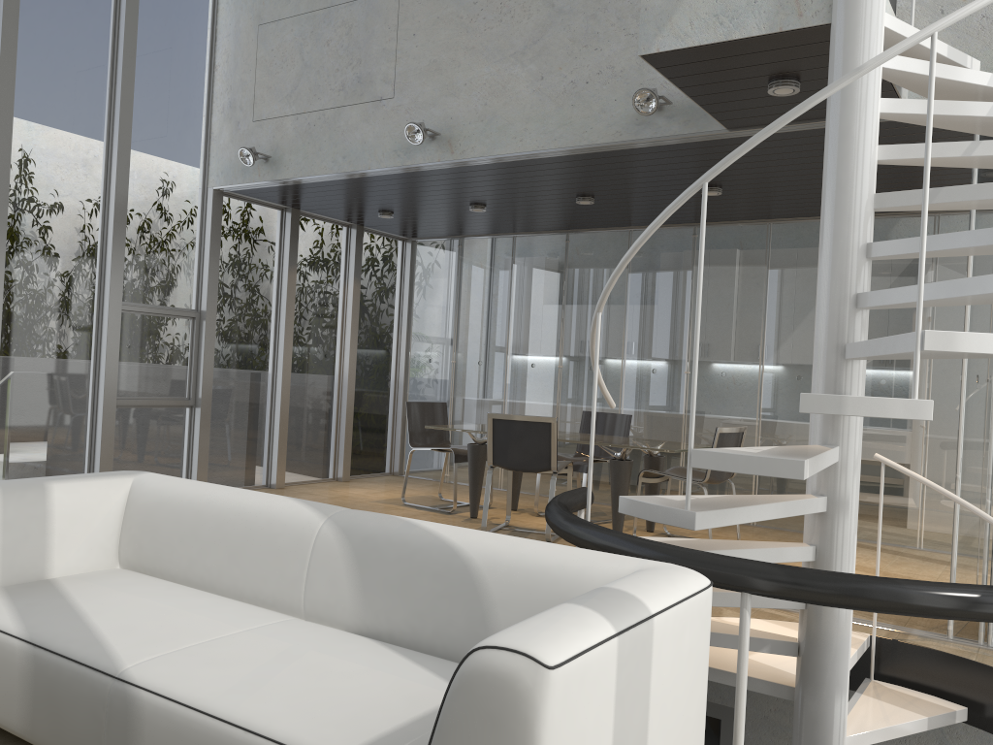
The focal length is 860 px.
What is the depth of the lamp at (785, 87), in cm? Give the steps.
Edge pixels: (767, 88), (800, 88)
Physical size: about 15.9 cm
Size in the image = 800 - 767 = 33 px
Distance = focal length * physical size / size in the image = 860 * 15.9 / 33 = 414.4 cm
